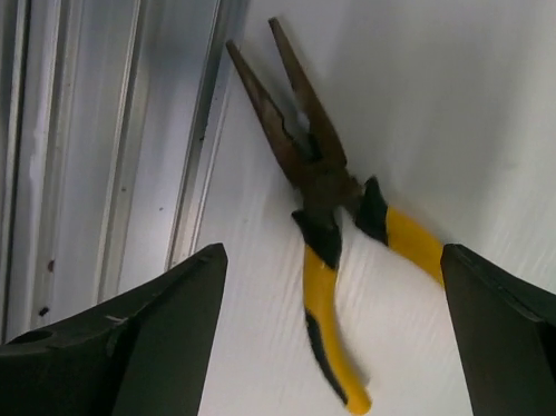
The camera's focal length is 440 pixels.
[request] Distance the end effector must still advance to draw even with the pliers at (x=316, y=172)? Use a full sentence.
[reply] Depth-wise, along the approach, the pliers at (x=316, y=172) lies in front of the fingers by 1.1 in.
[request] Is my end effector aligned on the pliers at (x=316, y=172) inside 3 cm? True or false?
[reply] True.
